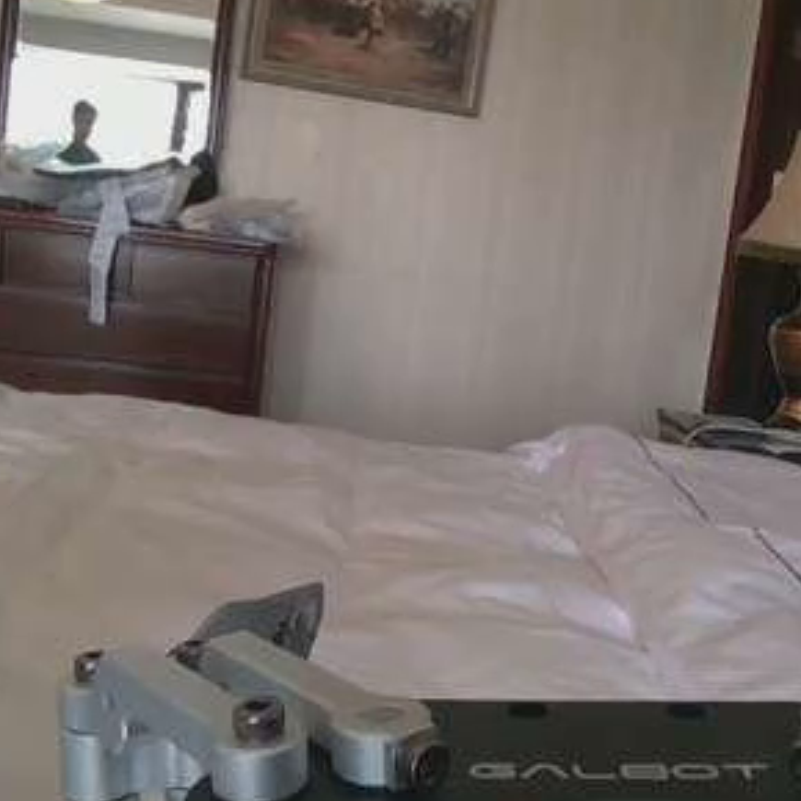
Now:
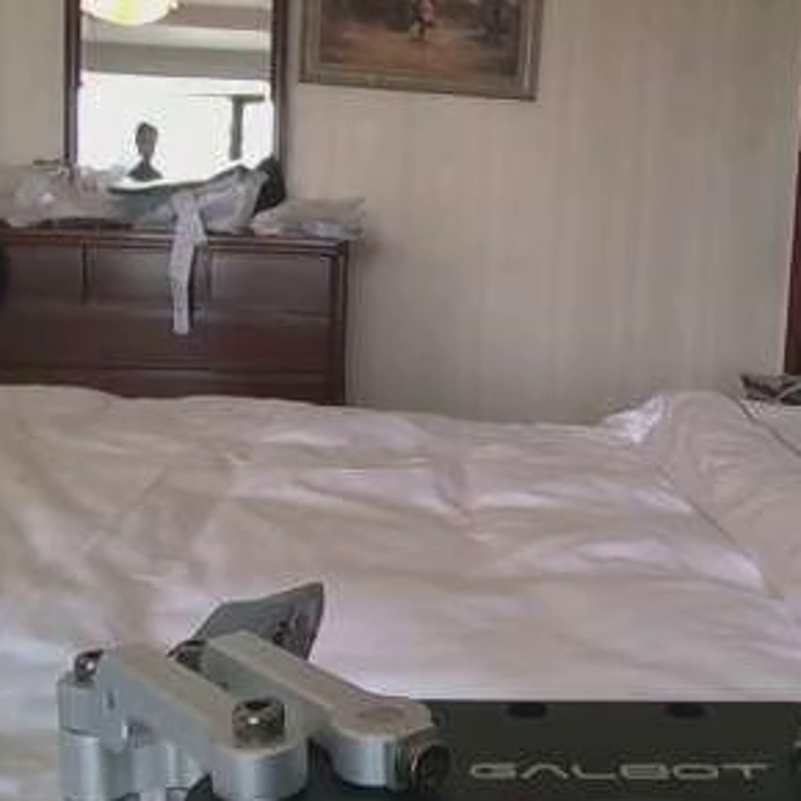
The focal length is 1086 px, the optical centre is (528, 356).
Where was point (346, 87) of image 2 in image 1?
[288, 87]
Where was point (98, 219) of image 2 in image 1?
[19, 200]
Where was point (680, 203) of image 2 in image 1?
[614, 232]
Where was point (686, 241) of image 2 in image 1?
[617, 270]
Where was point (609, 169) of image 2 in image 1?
[546, 193]
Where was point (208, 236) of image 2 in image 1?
[133, 226]
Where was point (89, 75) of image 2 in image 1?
[27, 49]
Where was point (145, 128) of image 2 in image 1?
[83, 106]
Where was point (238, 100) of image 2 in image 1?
[183, 87]
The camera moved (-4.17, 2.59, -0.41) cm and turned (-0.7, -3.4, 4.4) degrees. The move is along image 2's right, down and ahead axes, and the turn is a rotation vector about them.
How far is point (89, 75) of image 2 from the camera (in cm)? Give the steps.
Match in image 1: (27, 49)
Lens distortion: small
With the camera's turn undone = (27, 49) rotated by (0.7, 3.4, -4.4) degrees = (80, 79)
Parallax in x = 80 - 89 = -9 px, too small to triangulate
Depth by eye ≈ 352.5 cm
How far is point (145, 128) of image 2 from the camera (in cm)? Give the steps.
Match in image 1: (83, 106)
Lens distortion: small
With the camera's turn undone = (83, 106) rotated by (0.7, 3.4, -4.4) degrees = (138, 130)
Parallax in x = 138 - 145 = -7 px, too small to triangulate
Depth by eye ≈ 357.2 cm
